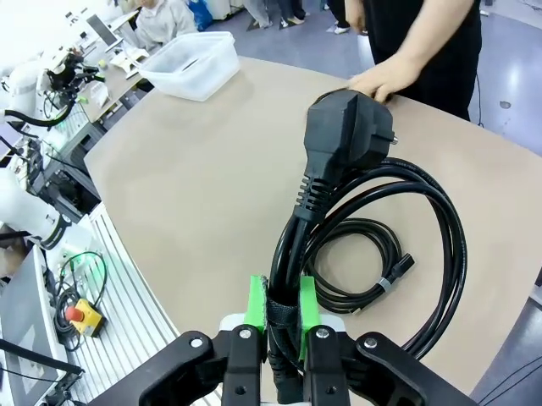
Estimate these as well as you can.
1. the depth at the surface at x=300, y=51 (millimetres)? Number only.
2619
2. Could you estimate how far the surface at x=245, y=210 is from the camera (millimetres)? Number only.
536
3. What's the z-distance of the surface at x=279, y=201 from the camera (millimetres)? Number only.
520
4. At what distance from the camera does the surface at x=406, y=266 appear (millimetres)? Number only.
367
5. Please tell me the depth of the surface at x=206, y=34 as seen from the camera. Report lengths in millimetres. Number only.
823
6. ok so the surface at x=76, y=19 and the surface at x=156, y=274, which one is further away from the camera in this shot
surface at x=76, y=19
7. How far off is the surface at x=156, y=274 from the surface at x=279, y=201 (millimetres)? Number only.
264
